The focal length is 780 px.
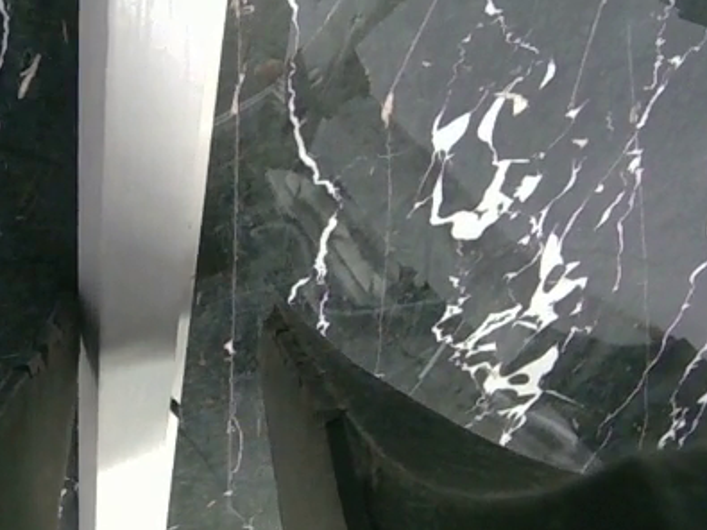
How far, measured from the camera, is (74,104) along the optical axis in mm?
115

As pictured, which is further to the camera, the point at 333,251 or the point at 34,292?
the point at 333,251

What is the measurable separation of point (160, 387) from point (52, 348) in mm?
40

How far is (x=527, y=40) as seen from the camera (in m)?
0.16

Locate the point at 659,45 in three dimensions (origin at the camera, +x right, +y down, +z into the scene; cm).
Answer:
(6.5, -4.8, 18.5)

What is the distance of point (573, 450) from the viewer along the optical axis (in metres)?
0.32

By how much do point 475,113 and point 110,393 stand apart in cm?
9.3

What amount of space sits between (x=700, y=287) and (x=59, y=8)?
232 mm

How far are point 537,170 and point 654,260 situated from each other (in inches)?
2.95

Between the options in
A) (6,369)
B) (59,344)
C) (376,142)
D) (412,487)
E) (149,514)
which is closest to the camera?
(412,487)

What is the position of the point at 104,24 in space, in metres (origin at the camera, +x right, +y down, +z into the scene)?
(-0.035, -0.034, 0.103)

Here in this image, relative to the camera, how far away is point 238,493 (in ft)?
0.71

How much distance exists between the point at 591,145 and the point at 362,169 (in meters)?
0.06

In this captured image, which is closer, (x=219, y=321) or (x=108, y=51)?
(x=108, y=51)

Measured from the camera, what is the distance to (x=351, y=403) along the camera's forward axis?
0.09 metres

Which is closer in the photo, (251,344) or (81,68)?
(81,68)

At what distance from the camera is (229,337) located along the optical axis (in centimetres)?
17.2

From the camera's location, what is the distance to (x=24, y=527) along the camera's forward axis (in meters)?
0.10

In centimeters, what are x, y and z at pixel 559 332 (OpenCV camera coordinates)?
(5.8, 1.9, 24.8)

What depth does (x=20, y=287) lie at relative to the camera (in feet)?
0.43

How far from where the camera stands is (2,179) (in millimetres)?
117

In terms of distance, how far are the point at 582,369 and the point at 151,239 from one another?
7.18 inches

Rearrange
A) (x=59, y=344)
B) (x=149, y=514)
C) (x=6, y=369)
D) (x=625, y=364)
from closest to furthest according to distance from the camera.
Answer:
1. (x=6, y=369)
2. (x=59, y=344)
3. (x=149, y=514)
4. (x=625, y=364)
